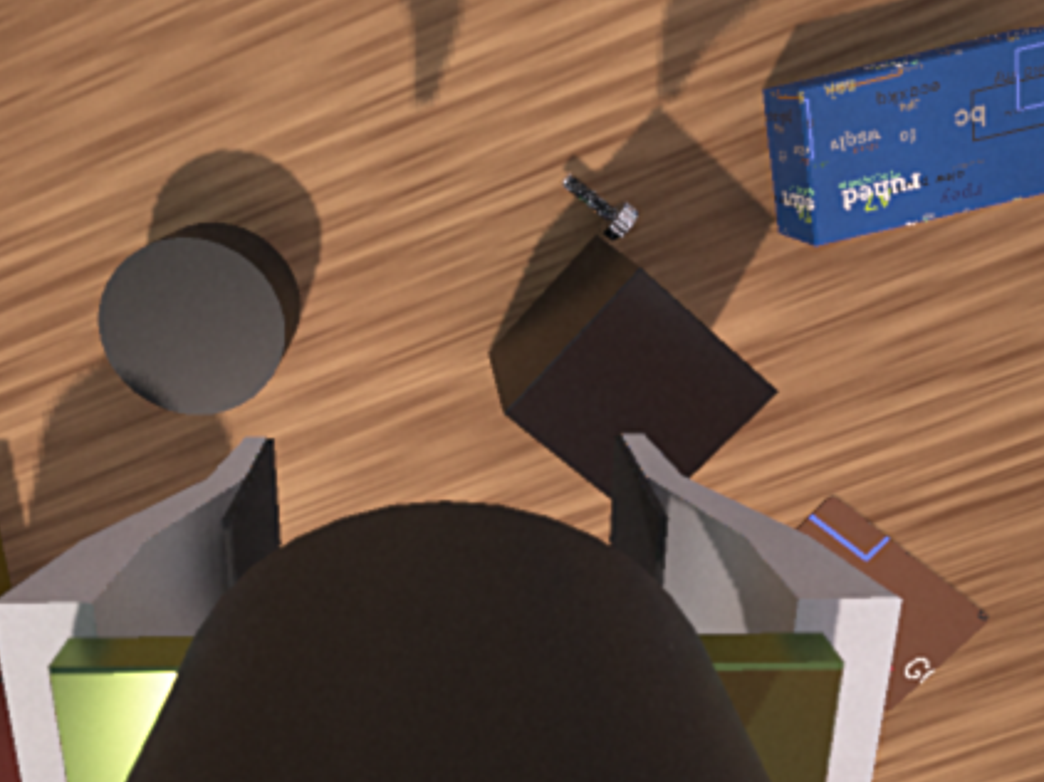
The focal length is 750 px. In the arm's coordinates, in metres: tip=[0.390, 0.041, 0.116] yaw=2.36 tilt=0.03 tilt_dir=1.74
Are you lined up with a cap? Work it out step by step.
Cap: at (199, 317)
Spot straight below the gripper: (436, 328)
Gap right in the image ~ -0.069 m
Gap up in the image ~ 0.012 m
Image right, in the arm's axes = (cos(yaw), sin(yaw)) = (cos(2.36), sin(2.36)) = (-0.710, 0.704)
Image up, in the arm's axes = (-sin(yaw), cos(yaw)) = (-0.704, -0.710)
Move = gap right * image right + gap up * image up = -0.069 * (-0.710, 0.704) + 0.012 * (-0.704, -0.710) = (0.041, -0.057) m
Goal = tip + move = (0.390, 0.041) + (0.041, -0.057) = (0.431, -0.016) m
Length of the move = sqrt(0.041**2 + (-0.057)**2) = 0.070 m
Lined up (within 0.02 m)? 0.070 >= 0.02, so no
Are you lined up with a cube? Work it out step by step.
Cube: at (622, 369)
Spot straight below the gripper: (436, 328)
Gap right in the image ~ 0.047 m
Gap up in the image ~ 0.003 m
Image right, in the arm's axes = (cos(yaw), sin(yaw)) = (cos(2.36), sin(2.36)) = (-0.710, 0.704)
Image up, in the arm's axes = (-sin(yaw), cos(yaw)) = (-0.704, -0.710)
Move = gap right * image right + gap up * image up = 0.047 * (-0.710, 0.704) + 0.003 * (-0.704, -0.710) = (-0.035, 0.031) m
Goal = tip + move = (0.390, 0.041) + (-0.035, 0.031) = (0.355, 0.072) m
Length of the move = sqrt((-0.035)**2 + 0.031**2) = 0.047 m
Lined up (within 0.02 m)? 0.047 >= 0.02, so no
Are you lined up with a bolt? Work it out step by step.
Bolt: at (604, 209)
Spot straight below the gripper: (436, 328)
Gap right in the image ~ 0.052 m
Gap up in the image ~ 0.040 m
Image right, in the arm's axes = (cos(yaw), sin(yaw)) = (cos(2.36), sin(2.36)) = (-0.710, 0.704)
Image up, in the arm's axes = (-sin(yaw), cos(yaw)) = (-0.704, -0.710)
Move = gap right * image right + gap up * image up = 0.052 * (-0.710, 0.704) + 0.040 * (-0.704, -0.710) = (-0.065, 0.008) m
Goal = tip + move = (0.390, 0.041) + (-0.065, 0.008) = (0.325, 0.049) m
Length of the move = sqrt((-0.065)**2 + 0.008**2) = 0.065 m
Lined up (within 0.02 m)? 0.065 >= 0.02, so no
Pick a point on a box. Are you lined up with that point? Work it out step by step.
Box: at (926, 134)
Spot straight below the gripper: (436, 328)
Gap right in the image ~ 0.137 m
Gap up in the image ~ 0.062 m
Image right, in the arm's axes = (cos(yaw), sin(yaw)) = (cos(2.36), sin(2.36)) = (-0.710, 0.704)
Image up, in the arm's axes = (-sin(yaw), cos(yaw)) = (-0.704, -0.710)
Move = gap right * image right + gap up * image up = 0.137 * (-0.710, 0.704) + 0.062 * (-0.704, -0.710) = (-0.141, 0.052) m
Goal = tip + move = (0.390, 0.041) + (-0.141, 0.052) = (0.249, 0.093) m
Length of the move = sqrt((-0.141)**2 + 0.052**2) = 0.150 m
Lined up (within 0.02 m)? 0.150 >= 0.02, so no
